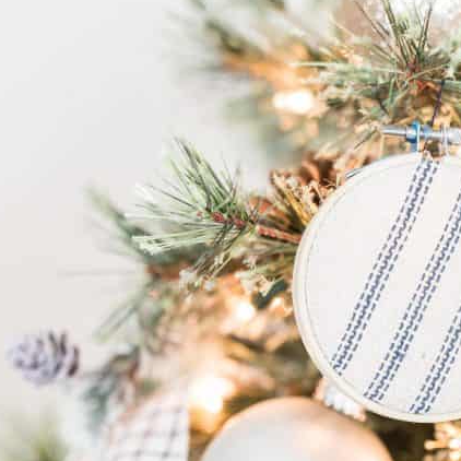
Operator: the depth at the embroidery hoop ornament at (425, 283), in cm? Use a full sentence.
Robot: Seen from the camera, the embroidery hoop ornament at (425, 283) lies at a depth of 44.7cm.
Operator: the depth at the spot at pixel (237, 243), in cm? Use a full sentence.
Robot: Seen from the camera, the spot at pixel (237, 243) lies at a depth of 47.8cm.
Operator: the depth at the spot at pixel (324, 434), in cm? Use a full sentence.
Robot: Seen from the camera, the spot at pixel (324, 434) lies at a depth of 49.3cm.
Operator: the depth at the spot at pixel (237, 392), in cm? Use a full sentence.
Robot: Seen from the camera, the spot at pixel (237, 392) lies at a depth of 58.1cm.
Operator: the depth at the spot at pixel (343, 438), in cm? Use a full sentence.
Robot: Seen from the camera, the spot at pixel (343, 438) lies at a depth of 49.3cm.
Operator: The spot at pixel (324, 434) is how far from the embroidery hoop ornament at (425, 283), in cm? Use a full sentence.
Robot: The 3D distance between the embroidery hoop ornament at (425, 283) and the spot at pixel (324, 434) comes to 8.5cm.
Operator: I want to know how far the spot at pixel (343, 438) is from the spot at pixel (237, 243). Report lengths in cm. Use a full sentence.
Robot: A straight line from the spot at pixel (343, 438) to the spot at pixel (237, 243) would be 9.6cm long.
